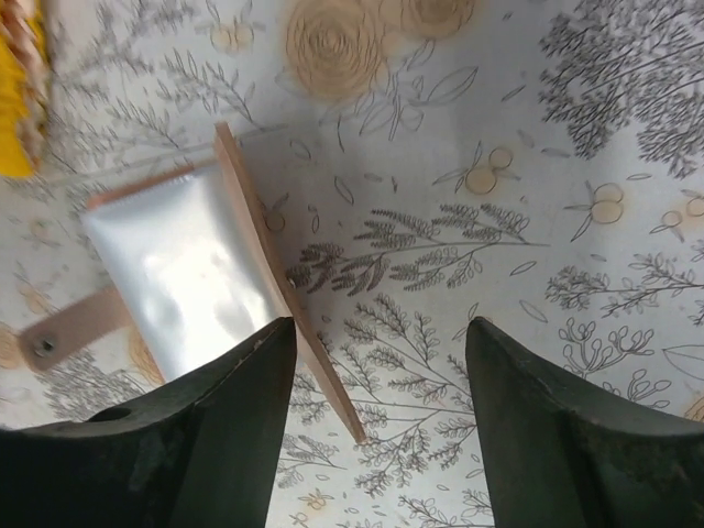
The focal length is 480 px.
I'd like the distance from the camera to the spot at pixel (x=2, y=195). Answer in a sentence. In camera coordinates, the spot at pixel (x=2, y=195) has a depth of 0.25m.
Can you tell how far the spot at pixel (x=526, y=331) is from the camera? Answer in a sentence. The scene depth at the spot at pixel (x=526, y=331) is 0.19m.
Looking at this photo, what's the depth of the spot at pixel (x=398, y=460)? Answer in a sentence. In camera coordinates, the spot at pixel (x=398, y=460) has a depth of 0.23m.
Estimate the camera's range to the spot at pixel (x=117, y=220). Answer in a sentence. The spot at pixel (x=117, y=220) is at a depth of 0.20m.
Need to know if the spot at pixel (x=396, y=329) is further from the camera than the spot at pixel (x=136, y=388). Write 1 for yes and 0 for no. 0
